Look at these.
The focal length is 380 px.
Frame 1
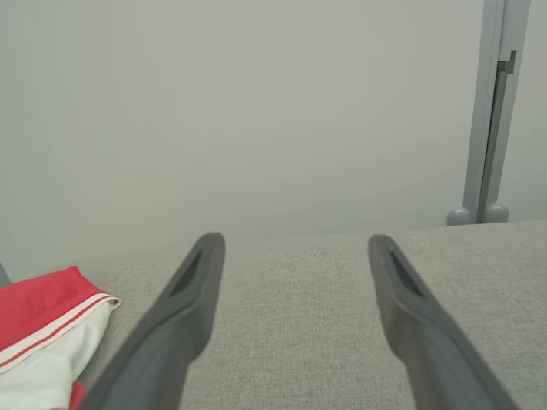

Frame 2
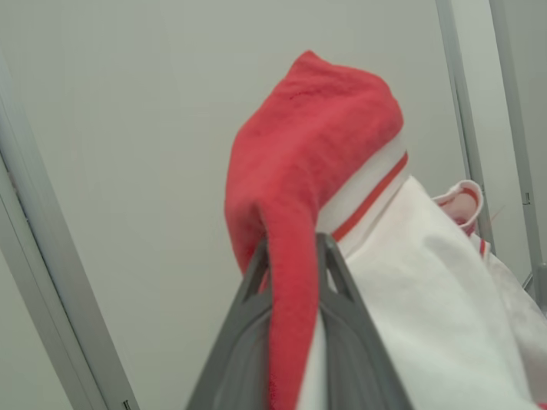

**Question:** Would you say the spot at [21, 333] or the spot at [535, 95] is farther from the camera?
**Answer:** spot at [535, 95]

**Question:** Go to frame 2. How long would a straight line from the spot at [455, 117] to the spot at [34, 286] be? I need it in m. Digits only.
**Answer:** 0.92

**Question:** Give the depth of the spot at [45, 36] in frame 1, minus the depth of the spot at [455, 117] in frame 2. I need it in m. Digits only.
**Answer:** -0.30

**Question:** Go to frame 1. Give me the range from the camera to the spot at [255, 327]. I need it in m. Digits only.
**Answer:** 0.27

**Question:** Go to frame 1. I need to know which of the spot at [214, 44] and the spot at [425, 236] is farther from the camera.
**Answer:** spot at [214, 44]

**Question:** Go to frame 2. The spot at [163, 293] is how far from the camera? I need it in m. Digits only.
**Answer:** 0.51

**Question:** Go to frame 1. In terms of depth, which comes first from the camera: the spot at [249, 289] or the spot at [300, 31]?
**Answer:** spot at [249, 289]

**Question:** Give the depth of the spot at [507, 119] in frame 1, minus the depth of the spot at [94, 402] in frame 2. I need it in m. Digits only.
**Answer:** 0.12

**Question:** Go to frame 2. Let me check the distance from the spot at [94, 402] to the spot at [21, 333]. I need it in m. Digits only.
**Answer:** 0.12

